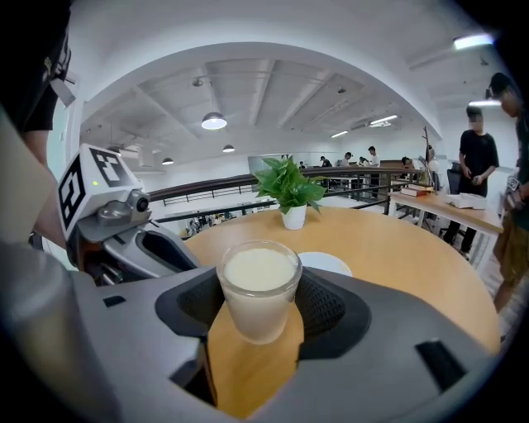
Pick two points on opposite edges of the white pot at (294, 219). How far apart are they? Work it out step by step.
Actual size ≈ 8.9 cm
Opposite edges: (283, 220), (305, 216)
Size in the image = √((305 − 283)² + (220 − 216)²) = 22 px
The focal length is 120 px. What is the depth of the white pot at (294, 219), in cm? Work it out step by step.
Distance from the camera = focal length × actual size ÷ size in the image = 120 × 8.9 ÷ 22 = 48.5 cm
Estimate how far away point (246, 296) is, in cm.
6.1
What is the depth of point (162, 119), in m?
2.800
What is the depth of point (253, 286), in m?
0.066
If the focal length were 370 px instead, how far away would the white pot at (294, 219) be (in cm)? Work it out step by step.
Distance from the camera = focal length × actual size ÷ size in the image = 370 × 8.9 ÷ 22 = 149.7 cm
